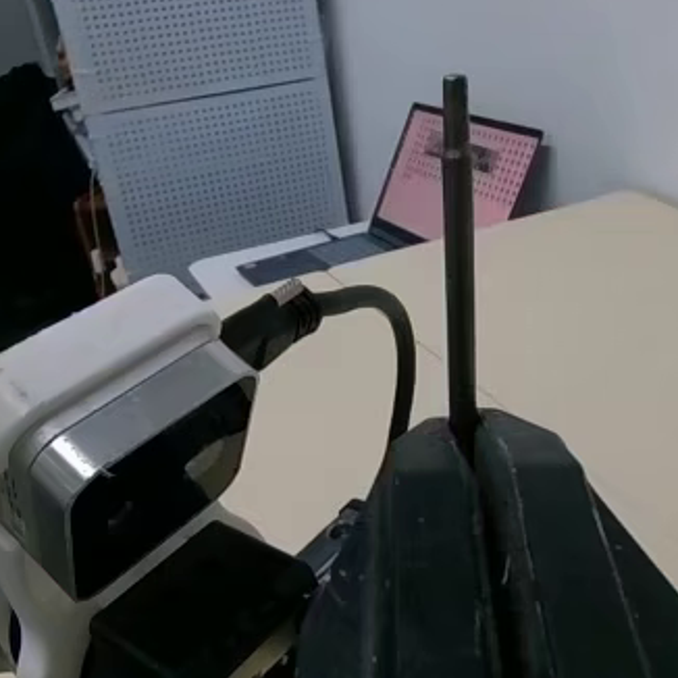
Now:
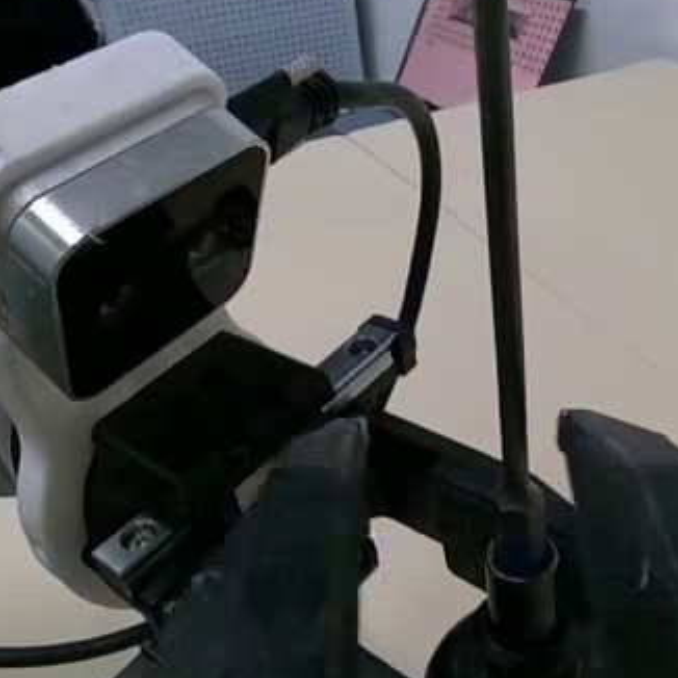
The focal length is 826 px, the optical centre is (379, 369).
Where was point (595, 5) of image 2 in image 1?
[560, 142]
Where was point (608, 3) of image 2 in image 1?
[572, 143]
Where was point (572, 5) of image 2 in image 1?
[539, 142]
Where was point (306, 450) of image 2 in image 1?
on the gripper
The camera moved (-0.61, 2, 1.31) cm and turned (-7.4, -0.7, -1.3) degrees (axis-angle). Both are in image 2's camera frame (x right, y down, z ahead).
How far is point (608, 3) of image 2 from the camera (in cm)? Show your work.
In image 1: (572, 143)
Lens distortion: small
Corrected for the turn = (572, 143) rotated by (7.4, 0.7, 1.3) degrees = (598, 27)
Parallax in y = 27 - 3 = 24 px
Pixels from centre = 27 - 369 = -342 px
Depth = (focal length * move down - pixels from centre * move ahead) / parallax = (826 * 2 - (-342) * 1.31) / 24 = (1652 - (-448.02)) / 24 = 2100.02 / 24 = 87.5 cm
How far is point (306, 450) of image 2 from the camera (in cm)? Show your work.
In image 1: it moves with the camera, so can't triangulate
Estimated depth: about 8.8 cm
